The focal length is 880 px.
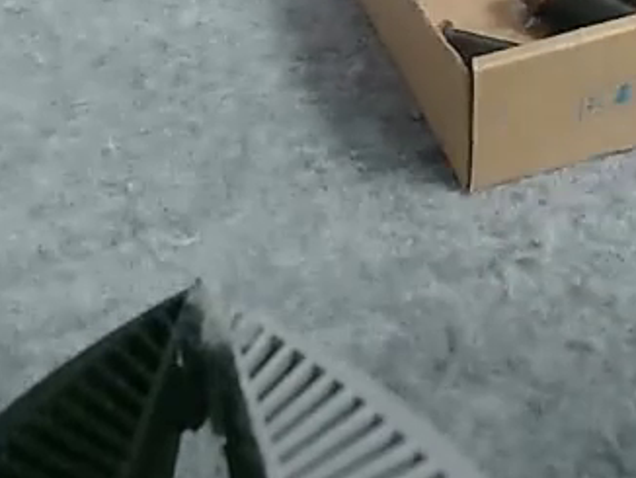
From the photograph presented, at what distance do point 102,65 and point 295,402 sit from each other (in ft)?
0.828

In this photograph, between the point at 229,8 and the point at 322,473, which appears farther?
the point at 229,8

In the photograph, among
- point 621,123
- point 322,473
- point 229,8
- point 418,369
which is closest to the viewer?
point 322,473

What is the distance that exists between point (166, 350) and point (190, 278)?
0.143 m

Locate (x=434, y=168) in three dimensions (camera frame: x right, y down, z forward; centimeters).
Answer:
(3.6, -2.2, 27.6)

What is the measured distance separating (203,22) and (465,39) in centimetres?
11.3

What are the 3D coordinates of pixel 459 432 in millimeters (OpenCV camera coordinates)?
(34, 46, 221)

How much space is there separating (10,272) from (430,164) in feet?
0.441

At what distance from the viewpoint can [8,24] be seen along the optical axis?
353mm

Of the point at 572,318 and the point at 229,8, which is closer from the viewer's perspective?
the point at 572,318

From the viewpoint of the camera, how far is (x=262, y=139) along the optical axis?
293 millimetres

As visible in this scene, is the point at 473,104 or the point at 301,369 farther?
the point at 473,104

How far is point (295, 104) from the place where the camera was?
0.990ft

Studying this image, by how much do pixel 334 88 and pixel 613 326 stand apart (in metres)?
0.124

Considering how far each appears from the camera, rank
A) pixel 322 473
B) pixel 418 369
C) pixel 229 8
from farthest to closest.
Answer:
pixel 229 8
pixel 418 369
pixel 322 473

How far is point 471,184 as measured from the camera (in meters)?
0.265

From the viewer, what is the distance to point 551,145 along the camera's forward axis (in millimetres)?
260

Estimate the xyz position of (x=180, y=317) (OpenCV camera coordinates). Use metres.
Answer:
(-0.019, 0.011, 0.123)

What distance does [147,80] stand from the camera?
31.9cm

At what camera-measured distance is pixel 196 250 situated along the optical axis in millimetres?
265

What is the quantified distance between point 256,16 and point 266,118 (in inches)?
2.29

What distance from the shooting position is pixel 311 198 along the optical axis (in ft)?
0.899

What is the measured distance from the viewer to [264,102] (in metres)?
0.304
